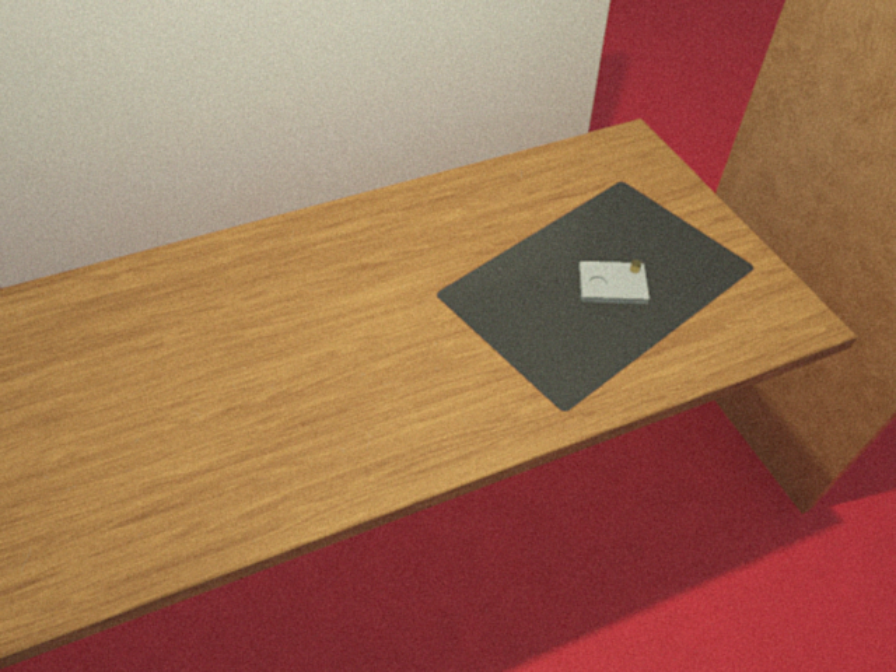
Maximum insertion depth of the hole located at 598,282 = 4 mm
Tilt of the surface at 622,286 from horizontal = 0 deg
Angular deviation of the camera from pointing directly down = 39 deg
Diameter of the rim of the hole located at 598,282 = 25 mm
